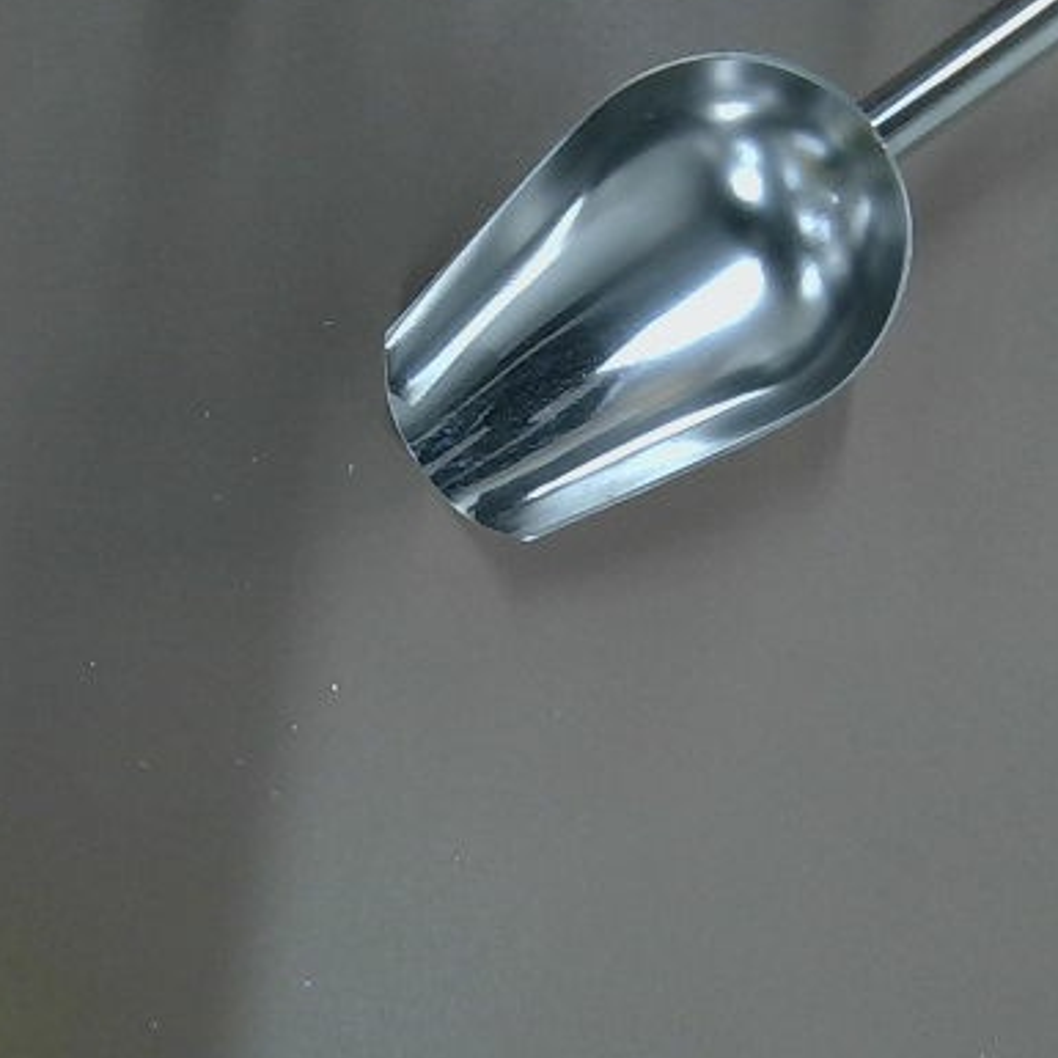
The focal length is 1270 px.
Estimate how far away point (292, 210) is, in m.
0.369
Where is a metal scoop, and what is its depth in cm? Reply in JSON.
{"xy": [693, 270], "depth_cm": 34.4}
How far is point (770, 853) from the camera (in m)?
0.372
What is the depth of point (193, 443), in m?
0.369
